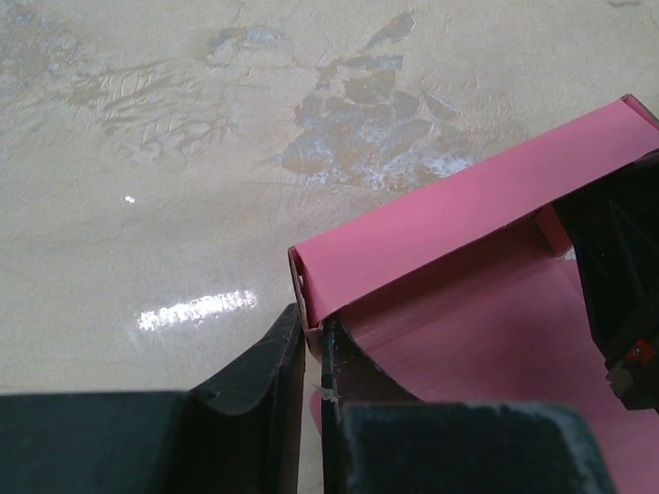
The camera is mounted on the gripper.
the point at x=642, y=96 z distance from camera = 21.5 centimeters
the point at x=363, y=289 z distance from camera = 11.0 centimeters
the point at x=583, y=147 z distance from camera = 12.5 centimeters
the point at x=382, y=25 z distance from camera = 23.1 centimeters
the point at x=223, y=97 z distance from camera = 22.6 centimeters
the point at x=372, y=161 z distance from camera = 21.4 centimeters
